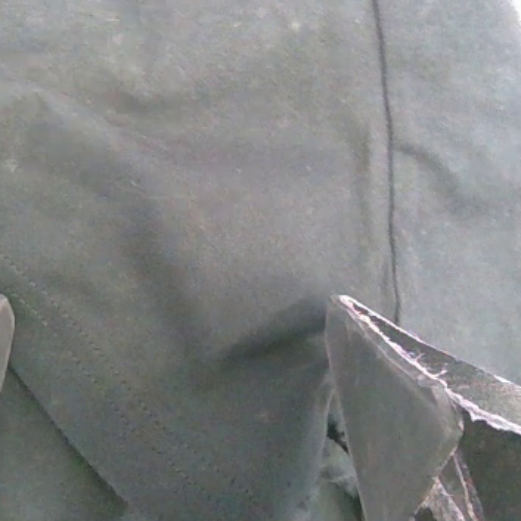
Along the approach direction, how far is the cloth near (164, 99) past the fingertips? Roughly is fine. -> 5 centimetres.
